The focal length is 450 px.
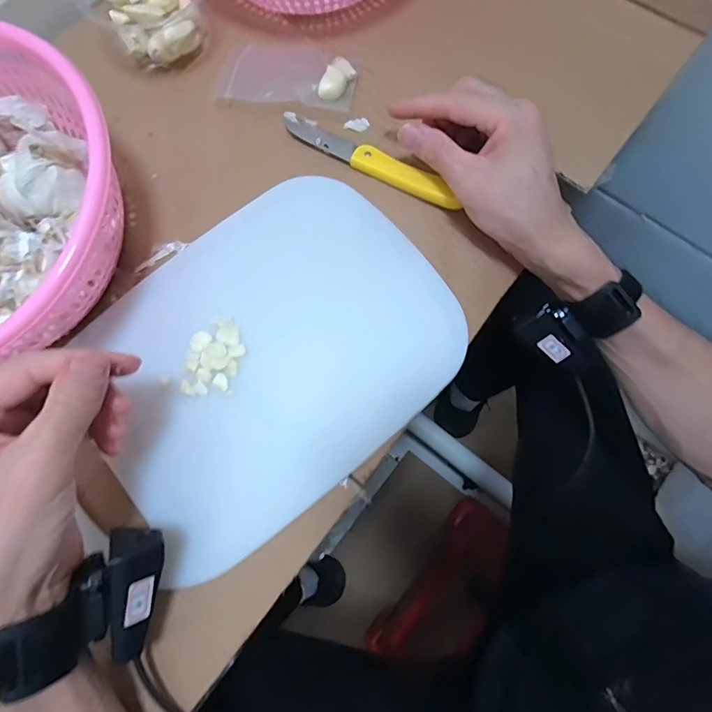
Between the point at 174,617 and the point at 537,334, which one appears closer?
the point at 174,617

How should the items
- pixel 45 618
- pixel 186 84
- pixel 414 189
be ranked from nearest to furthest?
pixel 45 618 → pixel 414 189 → pixel 186 84

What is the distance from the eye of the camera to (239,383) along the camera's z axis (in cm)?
33.1

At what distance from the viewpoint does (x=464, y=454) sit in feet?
3.248

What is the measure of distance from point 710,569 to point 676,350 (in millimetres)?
742

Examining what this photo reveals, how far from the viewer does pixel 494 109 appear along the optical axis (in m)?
0.314

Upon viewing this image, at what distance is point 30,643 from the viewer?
21.4 cm

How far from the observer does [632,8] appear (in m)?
0.411

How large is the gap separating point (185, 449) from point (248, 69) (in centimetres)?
33.8

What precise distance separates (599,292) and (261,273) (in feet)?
0.848

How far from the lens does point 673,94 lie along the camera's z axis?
498 mm

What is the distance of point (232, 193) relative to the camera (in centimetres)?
38.3

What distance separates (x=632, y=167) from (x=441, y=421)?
655 mm

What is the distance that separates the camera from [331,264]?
1.179 ft

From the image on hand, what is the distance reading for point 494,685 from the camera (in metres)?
0.437

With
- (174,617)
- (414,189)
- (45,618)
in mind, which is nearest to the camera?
(45,618)

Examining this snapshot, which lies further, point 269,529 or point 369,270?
point 369,270

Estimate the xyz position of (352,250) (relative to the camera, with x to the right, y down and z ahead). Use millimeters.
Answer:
(-3, -85, 362)

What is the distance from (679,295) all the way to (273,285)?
2.104 ft

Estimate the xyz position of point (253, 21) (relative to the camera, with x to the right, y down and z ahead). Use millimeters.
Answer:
(-98, -318, 429)

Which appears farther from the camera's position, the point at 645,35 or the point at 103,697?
the point at 645,35

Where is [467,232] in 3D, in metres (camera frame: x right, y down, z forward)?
(0.091, -0.101, 0.370)

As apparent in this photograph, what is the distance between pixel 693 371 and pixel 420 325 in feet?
0.692
